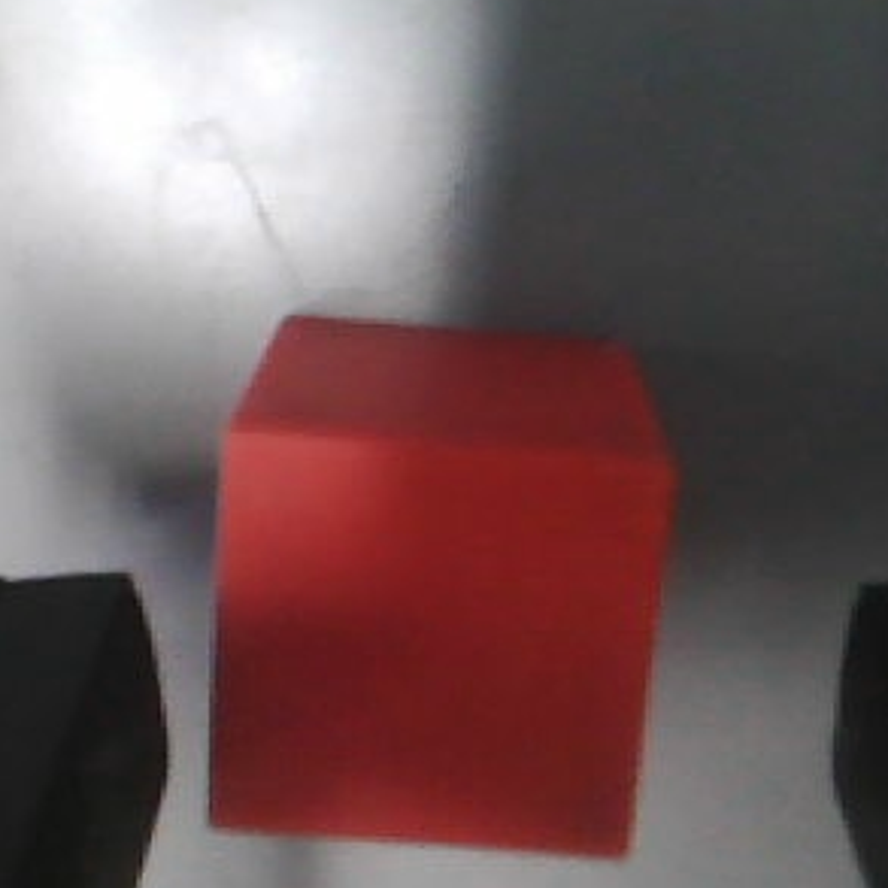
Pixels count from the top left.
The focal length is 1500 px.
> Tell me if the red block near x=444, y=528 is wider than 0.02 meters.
yes
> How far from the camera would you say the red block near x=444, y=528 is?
around 4.5 inches
